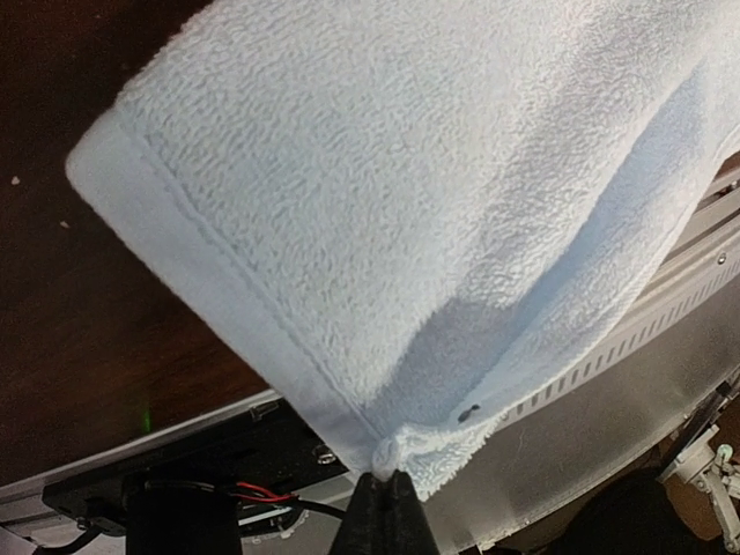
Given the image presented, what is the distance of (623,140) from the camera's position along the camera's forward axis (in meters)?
0.121

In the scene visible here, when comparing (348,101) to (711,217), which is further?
(711,217)

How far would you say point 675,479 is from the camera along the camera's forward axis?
0.691m

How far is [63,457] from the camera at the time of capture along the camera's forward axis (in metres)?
0.149

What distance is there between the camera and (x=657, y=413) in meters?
0.408

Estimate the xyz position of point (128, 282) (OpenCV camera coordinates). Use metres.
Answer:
(-0.084, -0.002, 0.112)

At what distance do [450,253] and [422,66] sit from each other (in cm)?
6.2

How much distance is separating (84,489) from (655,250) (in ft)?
1.044

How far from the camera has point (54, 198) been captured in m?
0.087

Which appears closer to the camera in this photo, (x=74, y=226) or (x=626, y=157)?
(x=74, y=226)

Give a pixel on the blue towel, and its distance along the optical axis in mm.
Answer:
(380, 197), 112 mm

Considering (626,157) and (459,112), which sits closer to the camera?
(459,112)

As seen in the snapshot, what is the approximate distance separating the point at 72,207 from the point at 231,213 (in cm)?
5.4

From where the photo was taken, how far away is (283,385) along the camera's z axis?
121 millimetres

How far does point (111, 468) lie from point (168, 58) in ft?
0.644

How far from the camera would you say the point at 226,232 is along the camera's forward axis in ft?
0.323

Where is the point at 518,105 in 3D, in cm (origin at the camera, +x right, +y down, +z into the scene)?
(4.4, -5.8, 10.9)

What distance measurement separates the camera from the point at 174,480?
0.518ft
